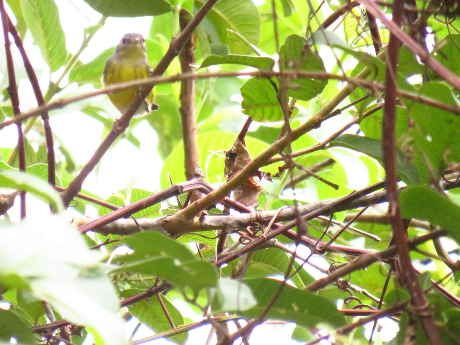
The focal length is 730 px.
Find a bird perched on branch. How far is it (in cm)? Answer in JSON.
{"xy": [128, 71], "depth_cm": 70.3}
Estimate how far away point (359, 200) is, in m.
0.41
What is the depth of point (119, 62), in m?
0.69
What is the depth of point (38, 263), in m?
0.32
